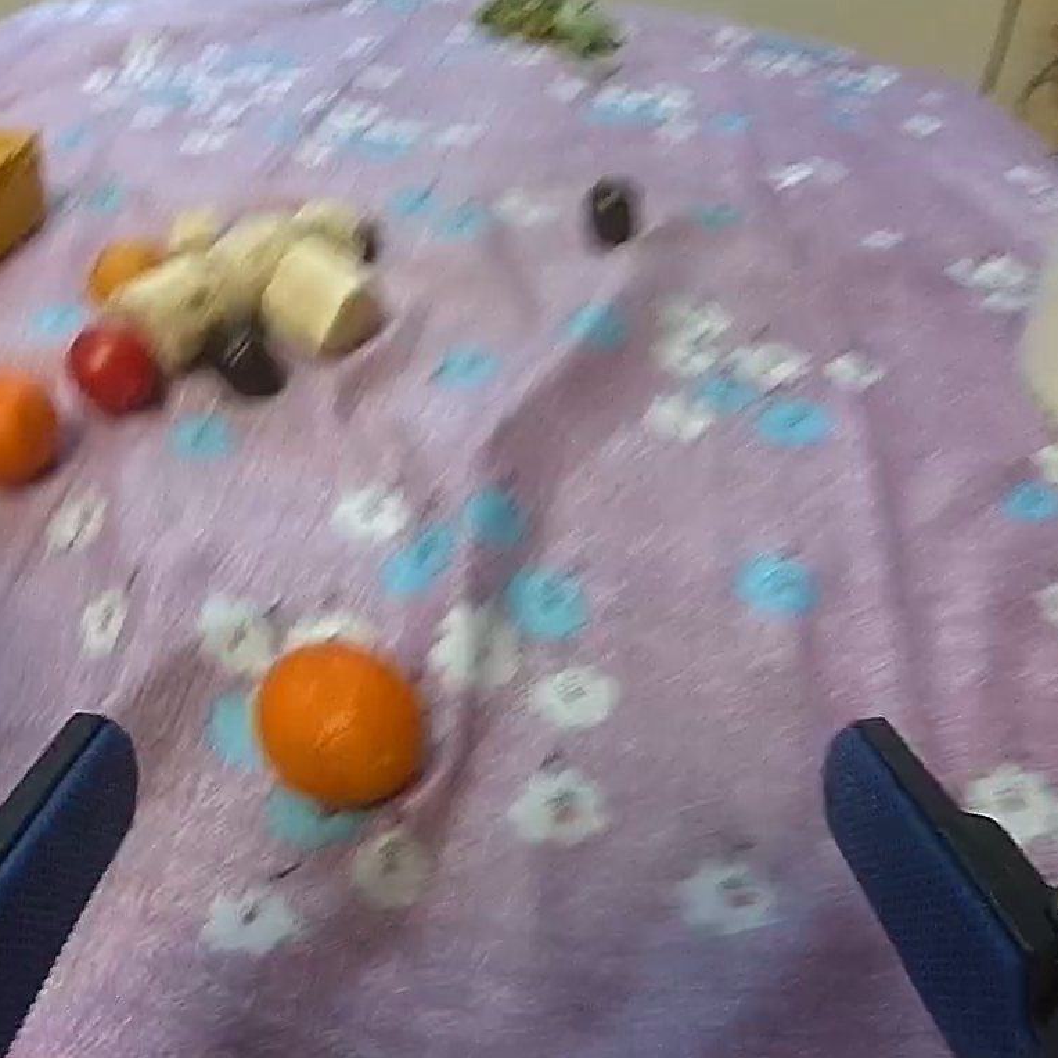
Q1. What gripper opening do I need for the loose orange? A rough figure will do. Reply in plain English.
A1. The physical width of the loose orange comes out to 3 cm.

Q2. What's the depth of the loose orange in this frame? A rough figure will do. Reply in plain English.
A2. The z-distance from the camera to the loose orange is 16 cm.

